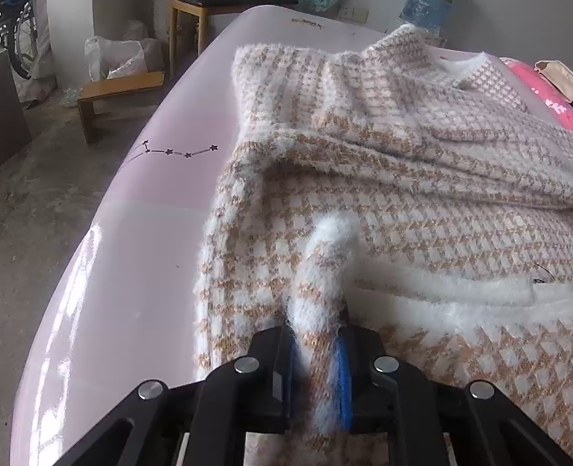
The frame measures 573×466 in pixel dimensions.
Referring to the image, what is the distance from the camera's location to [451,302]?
0.410ft

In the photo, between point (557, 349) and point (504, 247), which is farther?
point (504, 247)

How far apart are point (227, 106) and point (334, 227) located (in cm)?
15.6

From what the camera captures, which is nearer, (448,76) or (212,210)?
(212,210)

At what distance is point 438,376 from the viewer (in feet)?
0.343

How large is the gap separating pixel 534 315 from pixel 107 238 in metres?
0.228

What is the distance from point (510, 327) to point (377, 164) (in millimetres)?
118

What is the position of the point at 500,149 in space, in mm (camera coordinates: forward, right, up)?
(205, 174, 69)

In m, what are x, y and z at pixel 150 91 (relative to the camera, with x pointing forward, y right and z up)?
(0.820, -0.426, 0.427)

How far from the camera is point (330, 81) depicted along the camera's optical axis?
22.4cm

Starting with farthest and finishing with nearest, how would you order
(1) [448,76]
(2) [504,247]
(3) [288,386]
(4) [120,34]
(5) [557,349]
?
(4) [120,34], (1) [448,76], (2) [504,247], (5) [557,349], (3) [288,386]

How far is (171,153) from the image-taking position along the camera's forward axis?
0.190 m

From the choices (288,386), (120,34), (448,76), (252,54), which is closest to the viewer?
(288,386)

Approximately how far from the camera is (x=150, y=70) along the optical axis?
114.4 cm

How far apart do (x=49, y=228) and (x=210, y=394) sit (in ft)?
2.881

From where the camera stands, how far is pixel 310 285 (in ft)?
0.376

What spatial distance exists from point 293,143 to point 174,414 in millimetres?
139

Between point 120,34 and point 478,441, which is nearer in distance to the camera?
point 478,441

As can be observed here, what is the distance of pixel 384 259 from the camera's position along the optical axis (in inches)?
5.83

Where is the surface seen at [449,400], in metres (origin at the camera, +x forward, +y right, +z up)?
(0.065, 0.042, -0.045)

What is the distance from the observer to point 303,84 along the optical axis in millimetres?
224

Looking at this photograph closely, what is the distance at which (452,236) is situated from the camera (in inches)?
6.47

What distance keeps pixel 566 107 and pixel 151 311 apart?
727mm
